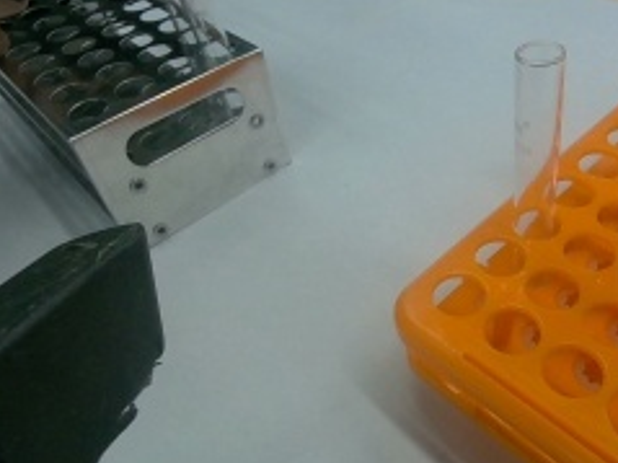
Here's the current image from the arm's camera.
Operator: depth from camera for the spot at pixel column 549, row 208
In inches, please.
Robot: ~7.7 in
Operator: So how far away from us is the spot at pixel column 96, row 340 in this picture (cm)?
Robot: ~7.4 cm
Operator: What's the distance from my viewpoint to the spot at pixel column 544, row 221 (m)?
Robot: ~0.197 m
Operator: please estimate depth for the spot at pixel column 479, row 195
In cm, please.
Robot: ~28.9 cm
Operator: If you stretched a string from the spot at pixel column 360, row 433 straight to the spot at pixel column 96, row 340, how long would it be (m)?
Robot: ~0.157 m
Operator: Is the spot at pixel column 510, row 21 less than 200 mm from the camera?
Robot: no
